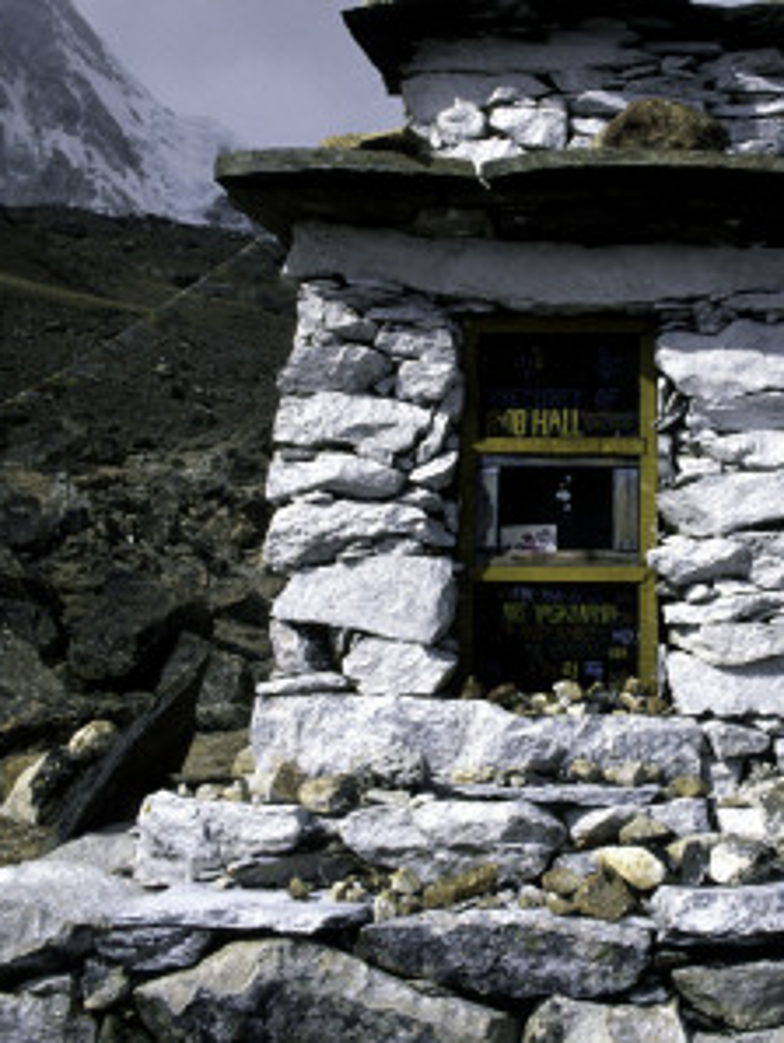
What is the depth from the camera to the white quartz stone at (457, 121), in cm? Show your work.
Edge pixels: (434, 123), (486, 123)
Physical size across the line of sight ≈ 27.8 cm
Size in pixels = 486 - 434 = 52 px
Focal length ≈ 1200 px
Distance = focal length × physical size / size in pixels = 1200 × 27.8 / 52 = 641.5 cm
